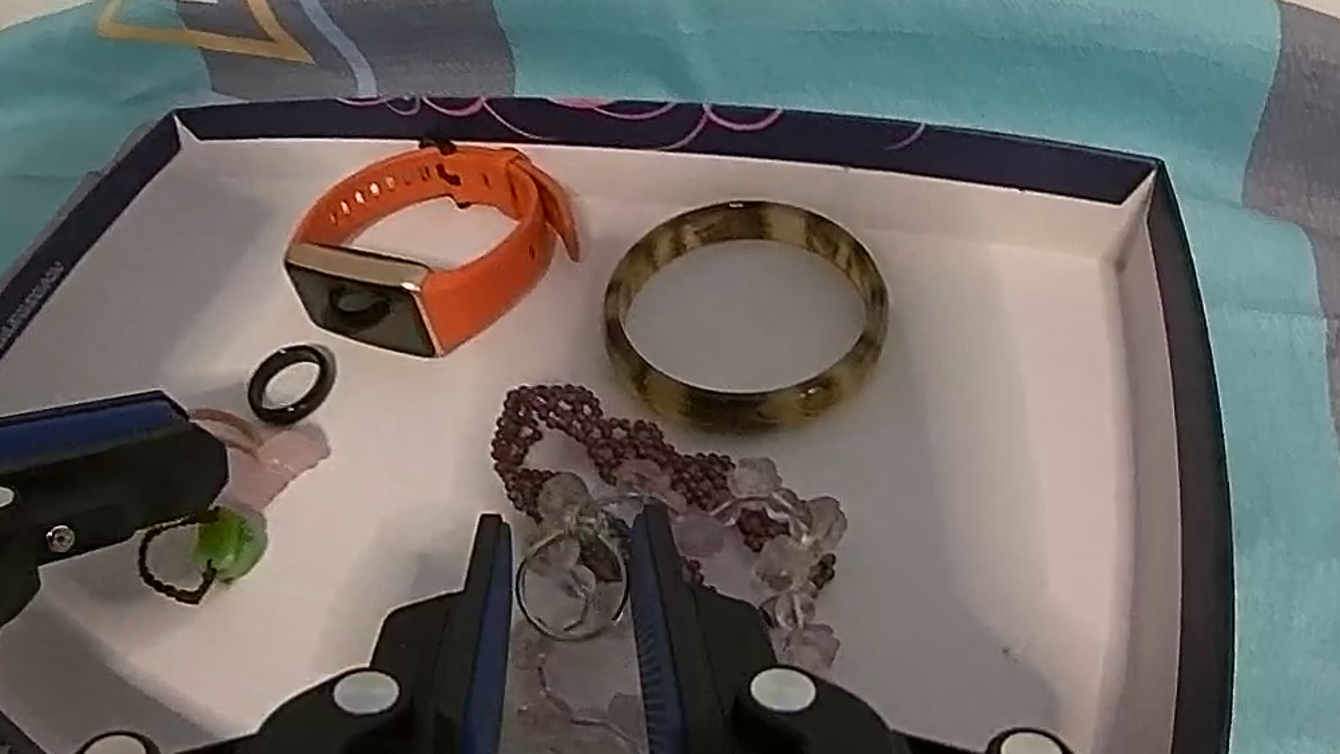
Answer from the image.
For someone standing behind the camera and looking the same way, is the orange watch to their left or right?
left
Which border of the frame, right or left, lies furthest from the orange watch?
right
